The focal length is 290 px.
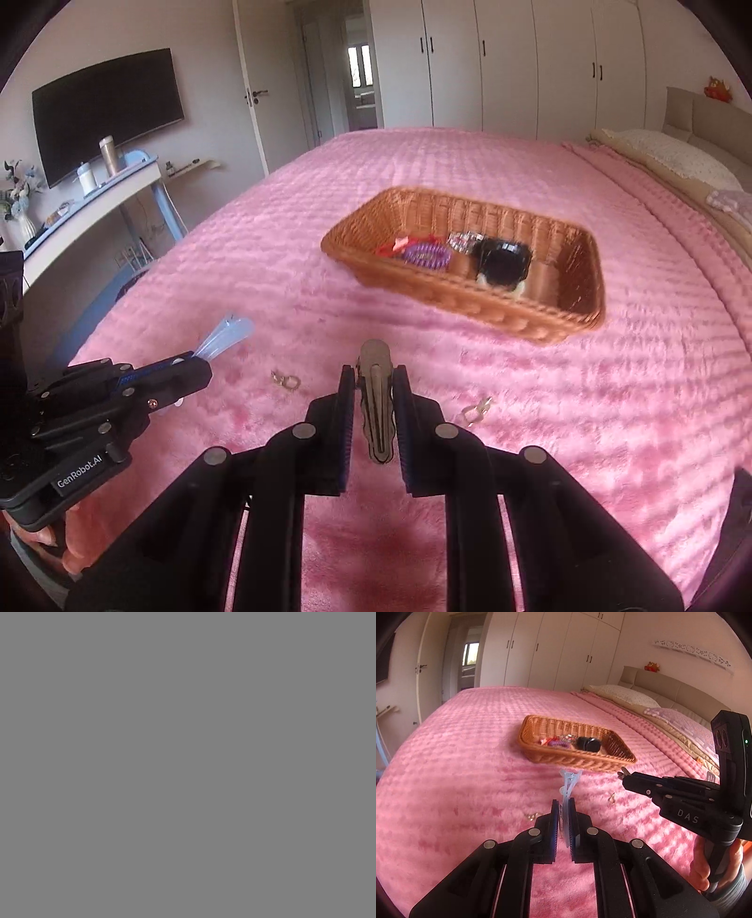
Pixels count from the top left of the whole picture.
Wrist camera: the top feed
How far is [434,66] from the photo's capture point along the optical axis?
1.420 metres

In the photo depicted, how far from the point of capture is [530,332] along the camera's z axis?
9.25 inches

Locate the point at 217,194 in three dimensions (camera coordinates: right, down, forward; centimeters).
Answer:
(-110.0, -77.5, 171.4)

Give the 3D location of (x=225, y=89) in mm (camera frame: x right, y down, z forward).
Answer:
(-1074, -1550, 1438)

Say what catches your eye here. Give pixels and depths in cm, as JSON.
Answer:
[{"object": "purple coil", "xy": [427, 255], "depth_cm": 31.2}, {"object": "wicker basket", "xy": [569, 301], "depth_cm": 24.7}]

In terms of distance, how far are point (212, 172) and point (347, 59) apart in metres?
2.750

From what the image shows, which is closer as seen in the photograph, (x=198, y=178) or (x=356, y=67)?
(x=198, y=178)

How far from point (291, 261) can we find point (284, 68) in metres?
2.700

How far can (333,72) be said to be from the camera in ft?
9.374

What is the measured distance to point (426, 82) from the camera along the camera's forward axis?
1523 mm

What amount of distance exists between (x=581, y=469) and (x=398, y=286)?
0.779 ft

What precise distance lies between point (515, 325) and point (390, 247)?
0.176 metres

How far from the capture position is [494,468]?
0.222 feet

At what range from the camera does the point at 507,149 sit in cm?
82.0

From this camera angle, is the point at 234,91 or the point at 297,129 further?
the point at 297,129

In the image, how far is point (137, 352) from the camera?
0.274 metres

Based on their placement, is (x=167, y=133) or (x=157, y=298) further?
(x=167, y=133)

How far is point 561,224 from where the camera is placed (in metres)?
0.297
